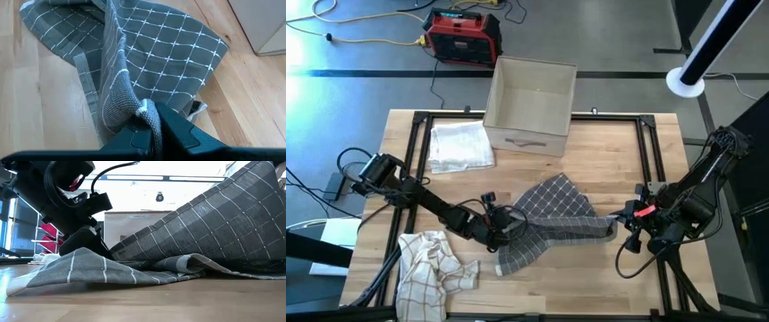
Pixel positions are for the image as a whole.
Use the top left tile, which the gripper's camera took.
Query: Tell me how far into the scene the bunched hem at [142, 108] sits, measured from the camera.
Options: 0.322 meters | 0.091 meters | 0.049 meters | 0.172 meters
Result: 0.091 meters
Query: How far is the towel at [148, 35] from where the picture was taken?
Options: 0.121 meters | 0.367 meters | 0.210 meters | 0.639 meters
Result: 0.367 meters
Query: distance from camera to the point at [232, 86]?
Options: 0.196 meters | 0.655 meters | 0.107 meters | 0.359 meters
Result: 0.359 meters
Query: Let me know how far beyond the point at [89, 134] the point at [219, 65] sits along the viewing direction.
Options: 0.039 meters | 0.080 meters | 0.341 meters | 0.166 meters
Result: 0.080 meters
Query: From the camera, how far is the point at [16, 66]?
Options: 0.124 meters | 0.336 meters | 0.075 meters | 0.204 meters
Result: 0.336 meters
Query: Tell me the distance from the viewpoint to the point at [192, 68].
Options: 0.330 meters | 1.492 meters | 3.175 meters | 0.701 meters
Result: 0.330 meters
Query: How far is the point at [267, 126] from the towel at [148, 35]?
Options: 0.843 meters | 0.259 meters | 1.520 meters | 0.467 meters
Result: 0.259 meters
